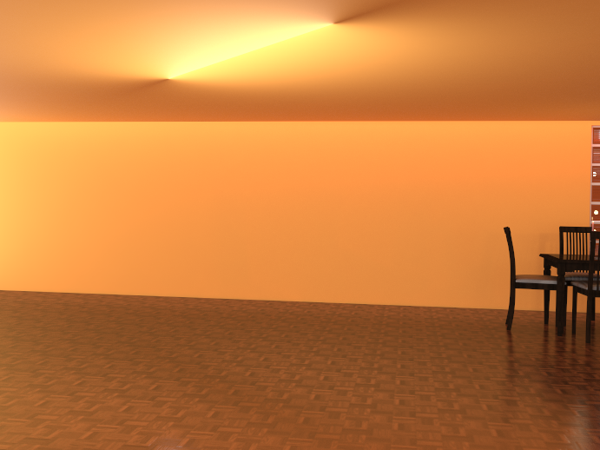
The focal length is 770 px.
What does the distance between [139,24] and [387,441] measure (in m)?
2.02

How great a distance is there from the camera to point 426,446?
315 centimetres

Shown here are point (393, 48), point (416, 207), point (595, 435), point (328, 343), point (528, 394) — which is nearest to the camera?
point (595, 435)

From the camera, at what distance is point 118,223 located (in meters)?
7.78

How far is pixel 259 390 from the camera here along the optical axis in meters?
4.00

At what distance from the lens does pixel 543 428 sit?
3.45 m

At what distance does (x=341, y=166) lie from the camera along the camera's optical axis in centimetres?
745

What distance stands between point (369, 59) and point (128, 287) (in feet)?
15.2

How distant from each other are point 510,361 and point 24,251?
205 inches

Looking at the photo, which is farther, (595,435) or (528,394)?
(528,394)

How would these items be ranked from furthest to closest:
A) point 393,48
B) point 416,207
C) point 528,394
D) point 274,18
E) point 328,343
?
1. point 416,207
2. point 328,343
3. point 528,394
4. point 393,48
5. point 274,18

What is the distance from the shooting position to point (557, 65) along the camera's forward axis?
160 inches

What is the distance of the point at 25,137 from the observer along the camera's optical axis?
789cm

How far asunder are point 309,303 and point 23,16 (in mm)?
4779

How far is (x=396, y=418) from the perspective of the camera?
3.55m

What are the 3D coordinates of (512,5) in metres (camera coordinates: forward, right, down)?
(2.84, 0.78, -0.81)

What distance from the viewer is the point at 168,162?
25.2 feet

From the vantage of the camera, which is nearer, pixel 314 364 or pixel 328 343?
pixel 314 364

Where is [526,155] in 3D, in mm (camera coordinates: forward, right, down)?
(7211, 2101, -650)

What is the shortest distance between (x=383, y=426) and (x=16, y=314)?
3996 mm

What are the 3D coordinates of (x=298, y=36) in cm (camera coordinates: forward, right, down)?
(341, -1, -84)

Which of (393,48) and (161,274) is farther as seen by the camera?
(161,274)

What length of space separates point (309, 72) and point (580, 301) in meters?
4.10
